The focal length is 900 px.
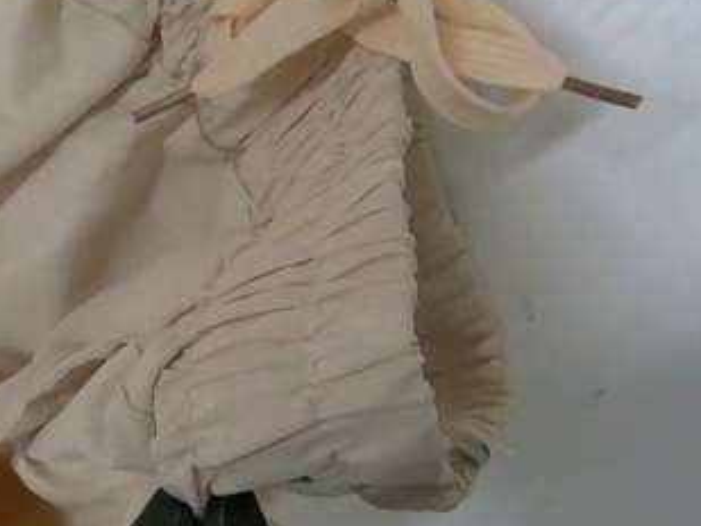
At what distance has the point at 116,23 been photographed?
213 millimetres

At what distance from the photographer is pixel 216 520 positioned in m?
0.112

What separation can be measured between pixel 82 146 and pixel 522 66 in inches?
4.26

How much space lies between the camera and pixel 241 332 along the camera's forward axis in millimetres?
135

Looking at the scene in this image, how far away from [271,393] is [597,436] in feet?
0.363

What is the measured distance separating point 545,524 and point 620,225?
75mm

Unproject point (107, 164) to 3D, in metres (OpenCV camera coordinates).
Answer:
(-0.059, -0.024, 0.218)

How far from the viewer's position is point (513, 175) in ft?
0.670

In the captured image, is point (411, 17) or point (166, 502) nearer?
point (166, 502)

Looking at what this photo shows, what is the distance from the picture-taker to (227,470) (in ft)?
0.393

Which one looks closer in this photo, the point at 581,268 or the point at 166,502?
the point at 166,502

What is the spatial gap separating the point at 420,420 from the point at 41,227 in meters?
0.141

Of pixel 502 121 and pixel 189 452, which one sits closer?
pixel 189 452

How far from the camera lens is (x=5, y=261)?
0.234 meters

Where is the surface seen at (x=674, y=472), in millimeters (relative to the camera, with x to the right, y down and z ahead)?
(71, 47, 203)

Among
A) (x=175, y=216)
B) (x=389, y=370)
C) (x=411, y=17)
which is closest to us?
(x=389, y=370)

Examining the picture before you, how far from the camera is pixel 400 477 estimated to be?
0.120 meters

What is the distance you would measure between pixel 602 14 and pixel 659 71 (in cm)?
1.6

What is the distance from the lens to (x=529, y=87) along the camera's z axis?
0.596 ft

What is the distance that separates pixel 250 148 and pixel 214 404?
0.095m

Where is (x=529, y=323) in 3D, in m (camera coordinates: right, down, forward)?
(0.040, 0.014, 0.210)

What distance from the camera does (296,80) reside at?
0.205 metres

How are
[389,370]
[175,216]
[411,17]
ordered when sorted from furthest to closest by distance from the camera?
[175,216]
[411,17]
[389,370]
